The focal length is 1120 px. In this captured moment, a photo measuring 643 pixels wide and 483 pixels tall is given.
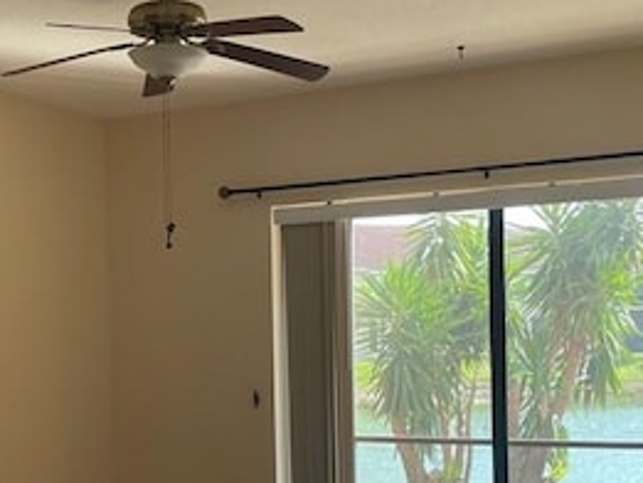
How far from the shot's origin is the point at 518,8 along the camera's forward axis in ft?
15.3

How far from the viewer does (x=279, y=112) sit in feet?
19.8

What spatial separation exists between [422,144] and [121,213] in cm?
175

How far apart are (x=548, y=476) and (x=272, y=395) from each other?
1443mm

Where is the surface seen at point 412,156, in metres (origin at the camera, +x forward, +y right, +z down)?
(5.76, 0.44, -0.41)

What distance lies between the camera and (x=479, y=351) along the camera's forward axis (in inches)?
225

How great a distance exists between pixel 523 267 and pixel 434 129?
2.63ft

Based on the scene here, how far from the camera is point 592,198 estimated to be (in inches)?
217

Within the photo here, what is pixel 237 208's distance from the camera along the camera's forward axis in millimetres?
6104

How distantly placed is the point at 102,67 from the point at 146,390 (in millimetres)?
1954

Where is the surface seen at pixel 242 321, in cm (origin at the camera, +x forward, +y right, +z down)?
(604, -42, 43)

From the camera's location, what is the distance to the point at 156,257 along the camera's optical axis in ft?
20.5

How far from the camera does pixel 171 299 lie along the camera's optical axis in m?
6.20

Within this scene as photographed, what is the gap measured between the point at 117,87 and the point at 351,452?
222 centimetres

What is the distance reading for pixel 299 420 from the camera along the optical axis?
5.95 metres

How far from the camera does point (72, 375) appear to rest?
594 centimetres

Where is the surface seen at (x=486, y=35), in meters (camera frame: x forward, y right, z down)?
(5.04, 0.68, -0.86)

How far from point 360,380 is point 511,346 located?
31.3 inches
